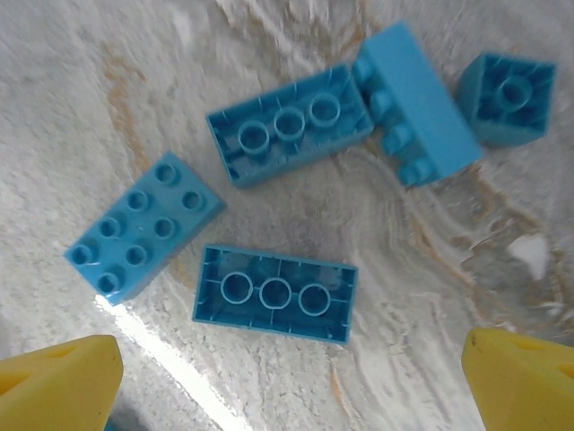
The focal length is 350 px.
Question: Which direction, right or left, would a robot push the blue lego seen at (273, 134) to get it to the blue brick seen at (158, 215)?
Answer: left

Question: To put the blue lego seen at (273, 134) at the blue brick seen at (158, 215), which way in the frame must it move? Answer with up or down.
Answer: down

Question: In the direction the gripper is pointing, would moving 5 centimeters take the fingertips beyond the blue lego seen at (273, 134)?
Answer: no

